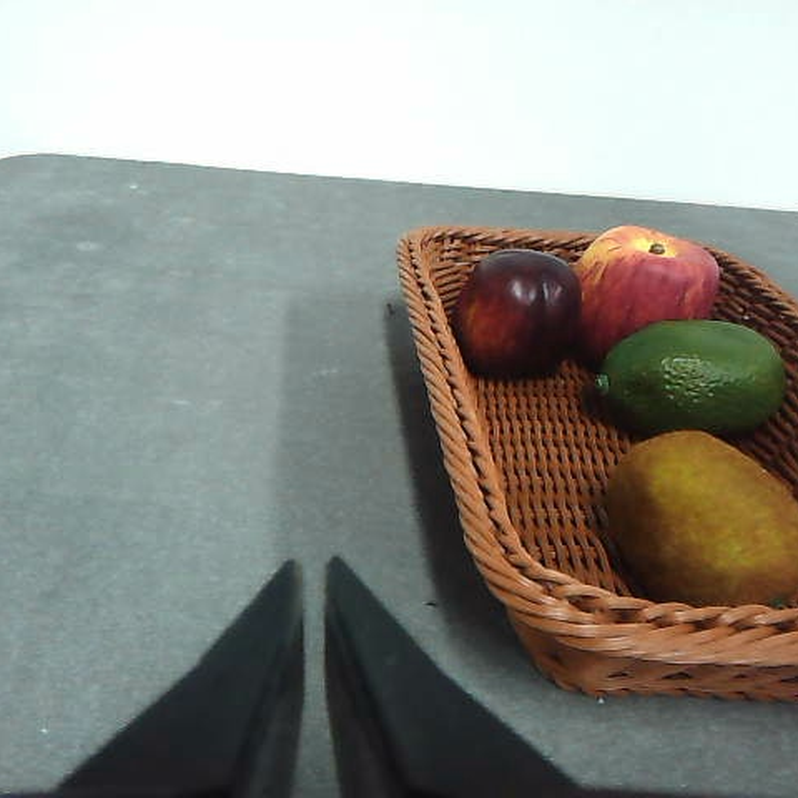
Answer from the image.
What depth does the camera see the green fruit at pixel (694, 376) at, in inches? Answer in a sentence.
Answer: From where the picture was taken, the green fruit at pixel (694, 376) is about 12.9 inches away.
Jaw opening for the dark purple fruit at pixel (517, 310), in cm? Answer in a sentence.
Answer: The width of the dark purple fruit at pixel (517, 310) is 6.0 centimeters.
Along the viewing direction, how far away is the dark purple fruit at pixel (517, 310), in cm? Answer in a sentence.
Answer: The camera is separated from the dark purple fruit at pixel (517, 310) by 36.5 centimeters.
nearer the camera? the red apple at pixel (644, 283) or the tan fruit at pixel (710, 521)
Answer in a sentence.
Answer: Between the red apple at pixel (644, 283) and the tan fruit at pixel (710, 521), the lens is nearest to the tan fruit.
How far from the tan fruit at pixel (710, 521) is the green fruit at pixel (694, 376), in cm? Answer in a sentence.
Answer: Between the green fruit at pixel (694, 376) and the tan fruit at pixel (710, 521), the distance is 10.3 centimeters.
